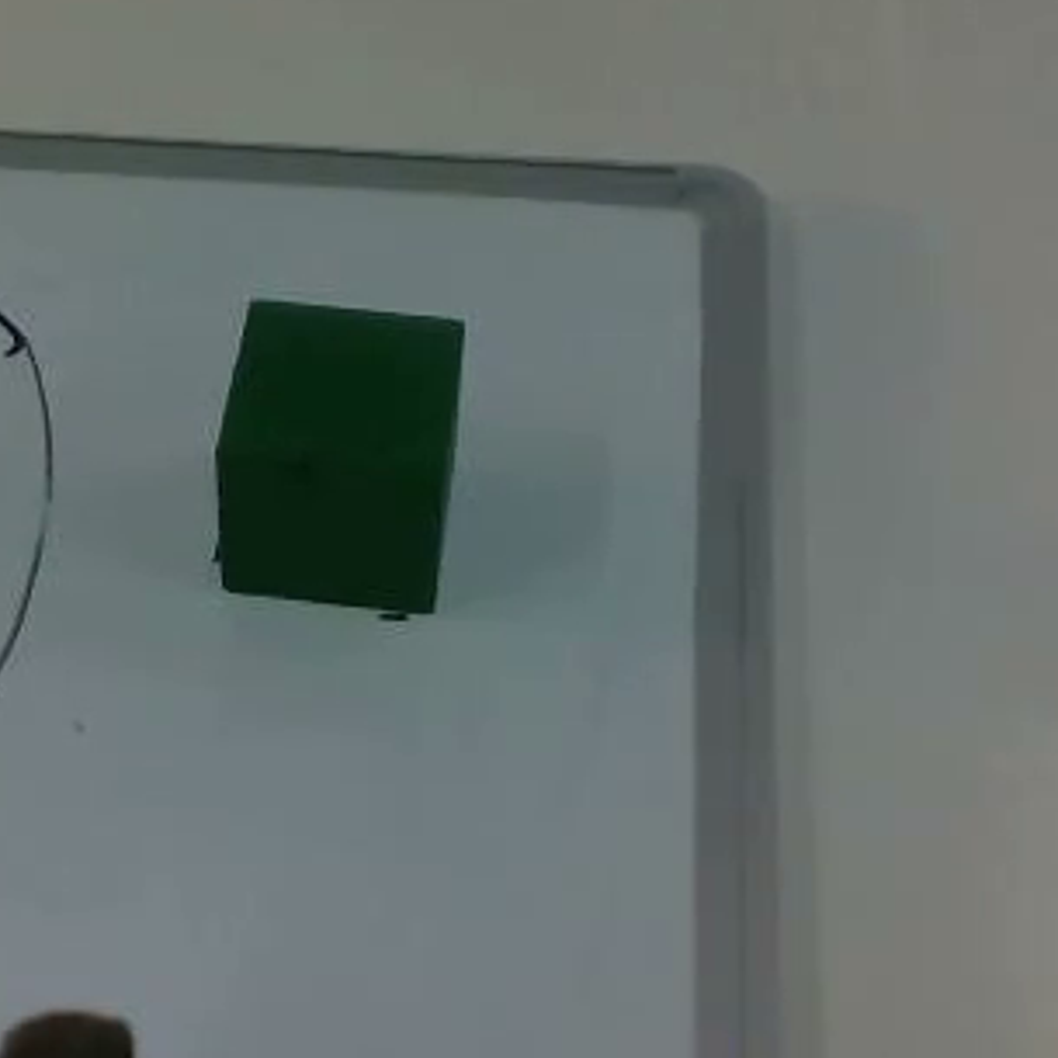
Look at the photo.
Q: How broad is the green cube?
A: The real width of the green cube is roughly 0.050 meters.
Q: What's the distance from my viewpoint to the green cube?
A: From where the picture was taken, the green cube is about 0.445 meters away.
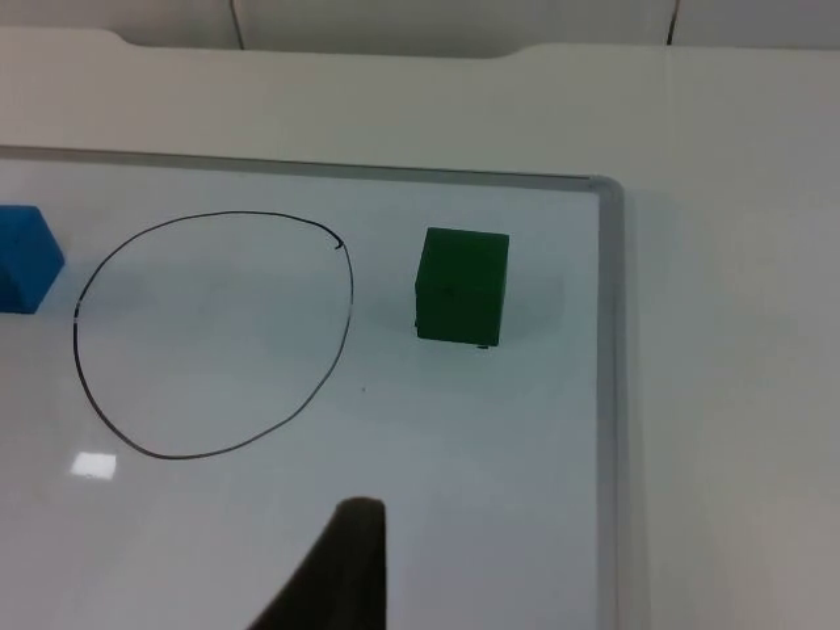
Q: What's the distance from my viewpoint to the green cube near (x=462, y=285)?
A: From where the picture was taken, the green cube near (x=462, y=285) is about 0.445 meters away.
